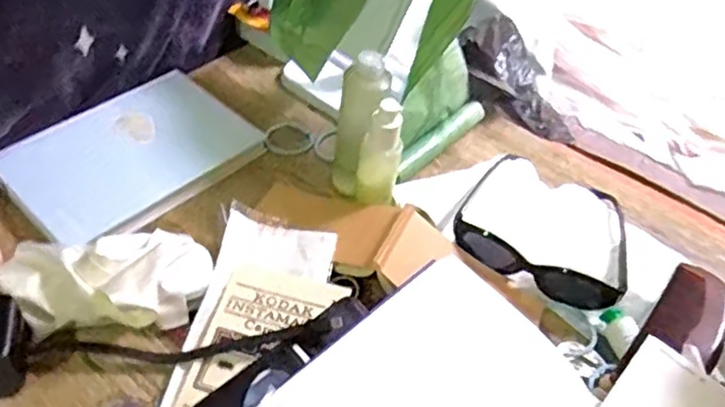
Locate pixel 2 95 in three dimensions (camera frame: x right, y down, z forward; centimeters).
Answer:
(-31.3, -9.4, 55.5)

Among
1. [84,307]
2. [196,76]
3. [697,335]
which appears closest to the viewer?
[84,307]

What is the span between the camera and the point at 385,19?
58.9 centimetres

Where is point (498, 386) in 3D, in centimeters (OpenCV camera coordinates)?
(9.5, 12.9, 47.8)

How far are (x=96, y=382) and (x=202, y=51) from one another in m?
0.414

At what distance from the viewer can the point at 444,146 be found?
66.9cm

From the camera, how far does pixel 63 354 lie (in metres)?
0.466

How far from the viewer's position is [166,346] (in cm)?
49.0

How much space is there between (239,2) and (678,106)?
2.329 feet

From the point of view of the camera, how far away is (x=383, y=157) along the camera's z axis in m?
0.548

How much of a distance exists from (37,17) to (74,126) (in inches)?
4.21

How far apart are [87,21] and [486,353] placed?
444mm

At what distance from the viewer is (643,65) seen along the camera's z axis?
1076 millimetres

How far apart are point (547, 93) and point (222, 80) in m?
0.485

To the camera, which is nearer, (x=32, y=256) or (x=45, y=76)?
(x=32, y=256)

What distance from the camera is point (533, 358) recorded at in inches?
19.66

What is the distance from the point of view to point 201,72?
711 mm

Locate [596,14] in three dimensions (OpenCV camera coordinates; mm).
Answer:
(382, -311, 1095)

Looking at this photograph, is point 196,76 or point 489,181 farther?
point 196,76

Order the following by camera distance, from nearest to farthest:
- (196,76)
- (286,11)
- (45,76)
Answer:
(45,76) → (286,11) → (196,76)

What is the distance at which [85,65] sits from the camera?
600 millimetres

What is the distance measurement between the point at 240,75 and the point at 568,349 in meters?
0.433

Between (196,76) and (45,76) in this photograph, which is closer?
(45,76)
